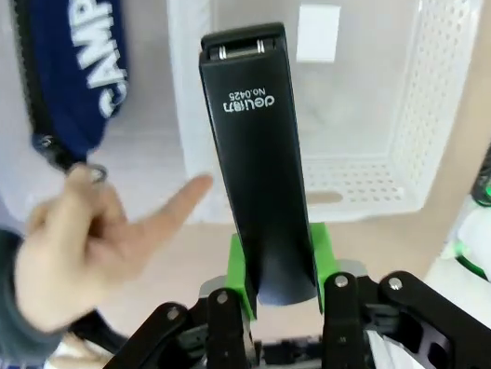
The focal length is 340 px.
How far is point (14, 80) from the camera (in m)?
0.268
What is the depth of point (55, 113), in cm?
20.3
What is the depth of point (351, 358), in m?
0.074
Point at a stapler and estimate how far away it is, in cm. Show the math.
Position in the image: (256, 158)
Endpoints: (223, 174), (300, 164)
Apparent size = √((300 - 223)² + (174 - 164)²) = 78 px
Actual size ≈ 2.6 cm
Depth = focal length × actual size / apparent size = 340 × 2.6 / 78 = 11.3 cm
